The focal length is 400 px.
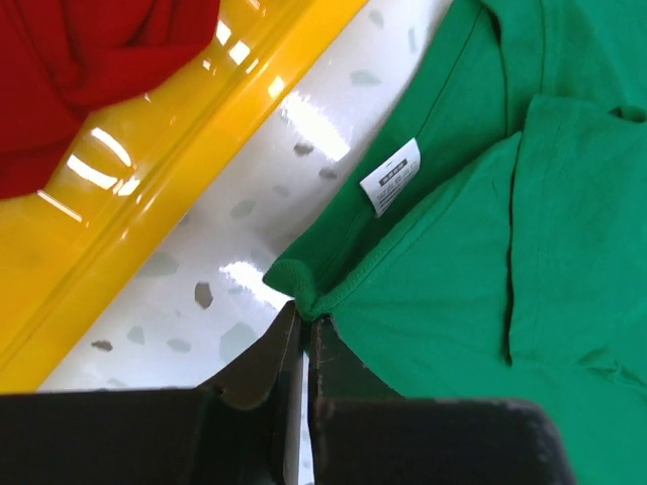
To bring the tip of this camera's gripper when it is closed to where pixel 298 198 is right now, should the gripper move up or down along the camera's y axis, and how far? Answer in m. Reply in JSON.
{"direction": "up", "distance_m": 0.047}

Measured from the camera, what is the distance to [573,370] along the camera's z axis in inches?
10.24

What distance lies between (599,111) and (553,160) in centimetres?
3.3

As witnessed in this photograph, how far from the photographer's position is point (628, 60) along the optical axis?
0.658 ft

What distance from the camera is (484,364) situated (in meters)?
0.242

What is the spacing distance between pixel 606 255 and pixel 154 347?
25.7 cm

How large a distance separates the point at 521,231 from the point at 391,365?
0.104 m

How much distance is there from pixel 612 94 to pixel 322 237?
0.552 ft

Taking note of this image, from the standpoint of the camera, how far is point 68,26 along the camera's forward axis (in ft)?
0.411

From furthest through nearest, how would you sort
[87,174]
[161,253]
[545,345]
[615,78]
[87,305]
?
[545,345], [615,78], [161,253], [87,174], [87,305]

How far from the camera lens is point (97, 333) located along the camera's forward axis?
0.180 meters

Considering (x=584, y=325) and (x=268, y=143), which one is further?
(x=584, y=325)

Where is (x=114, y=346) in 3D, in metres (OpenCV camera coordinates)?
(-0.102, 0.047, 0.184)

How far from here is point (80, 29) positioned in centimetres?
12.6

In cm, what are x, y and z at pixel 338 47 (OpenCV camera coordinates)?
(0.3, -8.6, 17.0)

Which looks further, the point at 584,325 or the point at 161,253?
the point at 584,325

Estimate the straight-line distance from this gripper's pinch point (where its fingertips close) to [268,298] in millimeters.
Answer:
56

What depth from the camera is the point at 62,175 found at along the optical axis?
0.154m

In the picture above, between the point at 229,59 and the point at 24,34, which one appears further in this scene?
the point at 229,59

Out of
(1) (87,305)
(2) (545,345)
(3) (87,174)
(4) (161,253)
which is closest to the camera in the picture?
(1) (87,305)

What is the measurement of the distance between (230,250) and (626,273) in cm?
23.6

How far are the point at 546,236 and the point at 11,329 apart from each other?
10.57 inches

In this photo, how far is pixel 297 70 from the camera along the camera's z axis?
0.110m

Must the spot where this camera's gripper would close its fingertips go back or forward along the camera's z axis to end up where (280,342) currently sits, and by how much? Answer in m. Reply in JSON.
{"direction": "back", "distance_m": 0.045}

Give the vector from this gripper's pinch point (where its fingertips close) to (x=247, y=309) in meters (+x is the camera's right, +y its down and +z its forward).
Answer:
(-0.033, 0.008, 0.050)

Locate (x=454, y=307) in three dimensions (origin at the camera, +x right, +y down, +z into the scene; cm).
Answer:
(6.9, 3.4, 21.8)

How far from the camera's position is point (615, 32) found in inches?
7.68
